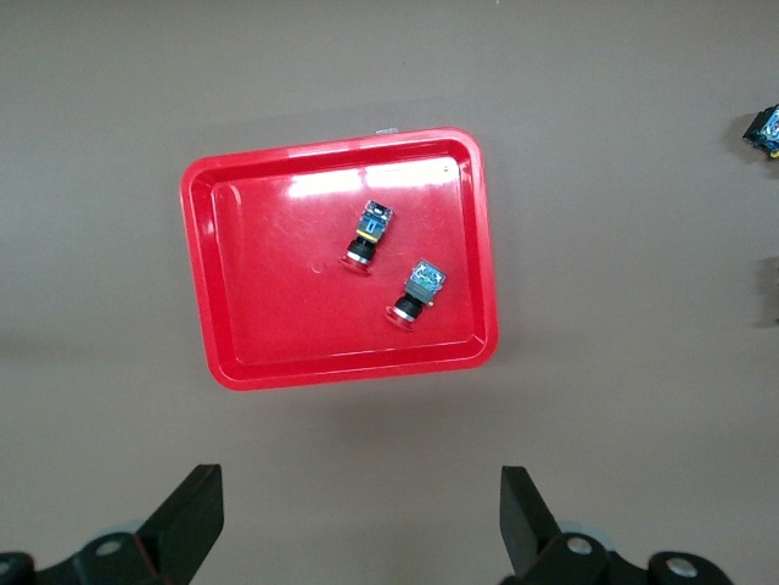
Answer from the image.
### lateral/vertical alignment correction for the red tray @ [287, 319]
Answer in cm.
11.5 left, then 0.2 up

### Forward gap along the tool axis between gripper tips and the red tray @ [287, 319]? Answer in cm.
39.4

